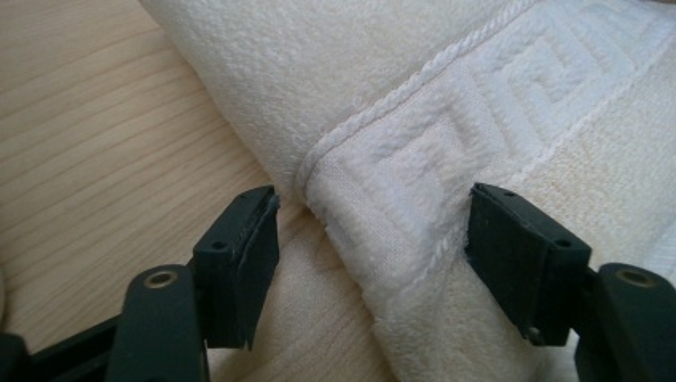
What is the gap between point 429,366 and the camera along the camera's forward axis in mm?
82

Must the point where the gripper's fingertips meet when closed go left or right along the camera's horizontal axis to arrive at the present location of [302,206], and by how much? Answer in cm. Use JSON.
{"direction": "left", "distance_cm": 2.1}

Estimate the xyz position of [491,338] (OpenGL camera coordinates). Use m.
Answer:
(0.038, -0.036, -0.084)

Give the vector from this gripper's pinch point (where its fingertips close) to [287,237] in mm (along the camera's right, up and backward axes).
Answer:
(-26, -8, -3)

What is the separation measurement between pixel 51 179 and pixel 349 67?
0.351 ft

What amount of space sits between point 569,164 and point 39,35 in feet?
0.702

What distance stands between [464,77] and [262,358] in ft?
0.354

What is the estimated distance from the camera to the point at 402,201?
0.306 feet

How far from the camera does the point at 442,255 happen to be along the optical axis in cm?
9.2

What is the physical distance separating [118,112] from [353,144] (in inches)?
3.86

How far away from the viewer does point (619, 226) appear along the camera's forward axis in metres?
0.105

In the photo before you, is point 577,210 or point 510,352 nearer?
point 510,352

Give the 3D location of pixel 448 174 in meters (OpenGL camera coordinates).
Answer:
(0.032, 0.005, -0.102)

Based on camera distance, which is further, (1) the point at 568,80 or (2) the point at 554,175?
(1) the point at 568,80

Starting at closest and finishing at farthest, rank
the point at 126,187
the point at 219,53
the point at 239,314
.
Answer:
1. the point at 239,314
2. the point at 219,53
3. the point at 126,187

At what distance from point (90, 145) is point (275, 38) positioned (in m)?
0.082

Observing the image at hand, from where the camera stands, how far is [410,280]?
86 mm

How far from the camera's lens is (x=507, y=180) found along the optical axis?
0.347 ft

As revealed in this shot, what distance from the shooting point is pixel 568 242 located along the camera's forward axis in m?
0.069

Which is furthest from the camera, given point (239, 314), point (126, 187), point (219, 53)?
point (126, 187)

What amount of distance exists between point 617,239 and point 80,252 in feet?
0.537

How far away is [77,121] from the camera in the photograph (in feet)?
0.420

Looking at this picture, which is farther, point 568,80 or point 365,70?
point 568,80

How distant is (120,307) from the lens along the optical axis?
0.100m

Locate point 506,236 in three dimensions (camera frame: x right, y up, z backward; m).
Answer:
(0.040, -0.011, -0.081)

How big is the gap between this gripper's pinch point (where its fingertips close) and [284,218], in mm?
27

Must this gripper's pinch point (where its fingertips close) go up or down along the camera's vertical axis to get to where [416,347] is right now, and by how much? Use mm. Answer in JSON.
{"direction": "down", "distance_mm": 30}
